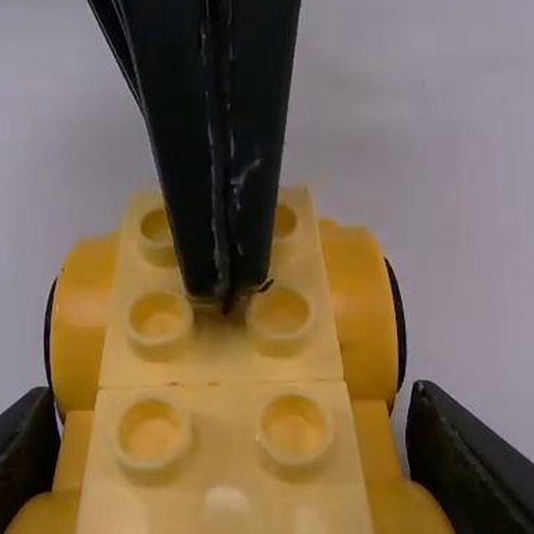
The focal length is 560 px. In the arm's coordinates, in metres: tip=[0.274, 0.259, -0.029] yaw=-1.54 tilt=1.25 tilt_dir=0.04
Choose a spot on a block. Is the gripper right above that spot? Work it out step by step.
Block: pixel (232, 462)
Spot straight below the gripper: (236, 417)
Gap right in the picture ≈ 0.001 m
Gap up in the picture ≈ -0.019 m
Picture right, in the arm's axes = (cos(yaw), sin(yaw)) = (cos(-1.54), sin(-1.54)) = (0.031, -1.000)
Picture up, in the arm's axes = (-sin(yaw), cos(yaw)) = (1.000, 0.031)
Move = gap right · picture right + gap up · picture up = 0.001 · (0.031, -1.000) + (-0.019) · (1.000, 0.031) = (-0.019, -0.002) m
New position = tip + move = (0.274, 0.259) + (-0.019, -0.002) = (0.255, 0.257) m
Distance to move = √((-0.019)² + (-0.002)²) = 0.019 m
Lined up (within 0.02 m)? 0.019 < 0.02, so yes
